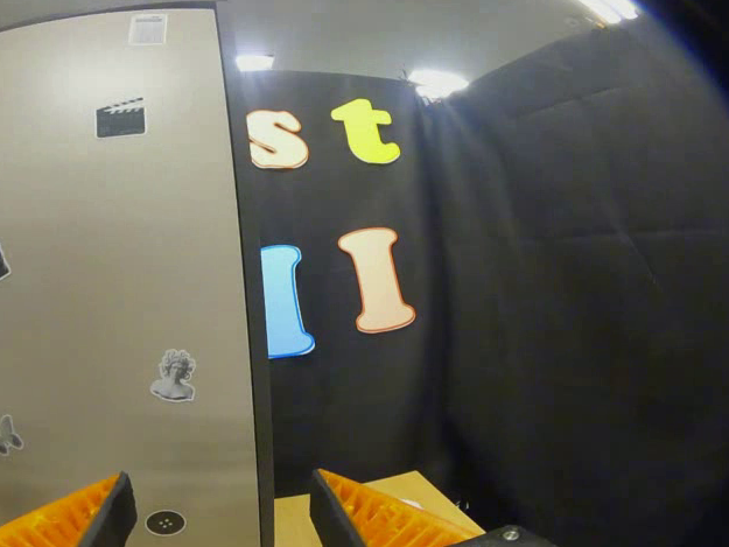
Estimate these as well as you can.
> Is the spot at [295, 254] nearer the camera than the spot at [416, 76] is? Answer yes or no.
Yes.
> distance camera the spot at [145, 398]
25.1 centimeters.
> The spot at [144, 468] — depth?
24.4 centimeters.
